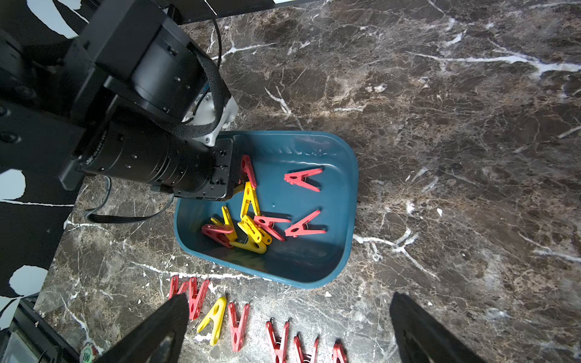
[request] L/R offset to the red peg at pixel column 267, row 222 from the tips?
[reply] left by 31 millimetres
[request] How far to go forward till I'm level with the red clothespin at pixel column 295, row 178?
[reply] approx. 216 millimetres
[request] How far to go forward till I'm level with the red peg at pixel column 267, row 222?
[reply] approx. 182 millimetres
[request] What lateral offset separates the red clothespin at pixel column 295, row 178 from the gripper's fingertips?
[reply] right by 10 millimetres
